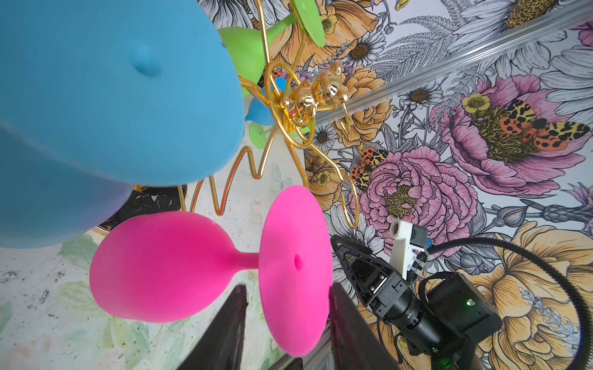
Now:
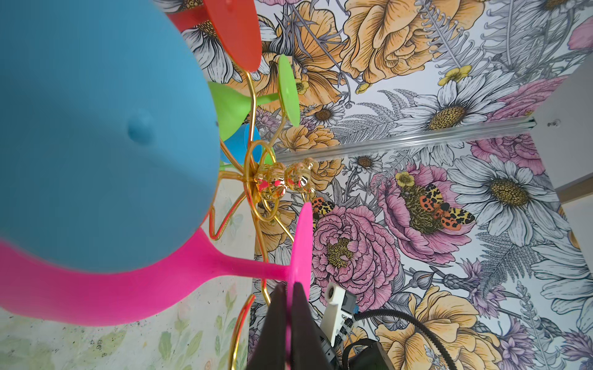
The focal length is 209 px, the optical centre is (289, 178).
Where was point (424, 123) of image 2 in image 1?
[499, 21]
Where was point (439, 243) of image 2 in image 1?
[533, 170]
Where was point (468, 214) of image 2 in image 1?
[578, 125]
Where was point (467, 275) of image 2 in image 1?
[580, 202]
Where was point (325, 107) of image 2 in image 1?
[360, 40]
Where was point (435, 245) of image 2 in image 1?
[528, 174]
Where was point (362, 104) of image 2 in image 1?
[407, 22]
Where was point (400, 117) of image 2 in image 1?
[461, 23]
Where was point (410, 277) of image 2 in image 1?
[493, 216]
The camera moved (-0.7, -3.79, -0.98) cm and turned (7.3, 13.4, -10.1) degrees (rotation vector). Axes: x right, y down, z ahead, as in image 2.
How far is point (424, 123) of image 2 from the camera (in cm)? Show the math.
Match in image 1: (499, 21)
Lens distortion: small, but non-square pixels can throw off triangulation
Estimated depth ≈ 71.8 cm
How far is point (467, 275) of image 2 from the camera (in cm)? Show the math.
Match in image 1: (580, 202)
Lens distortion: small, but non-square pixels can throw off triangulation
Estimated depth ≈ 61.3 cm
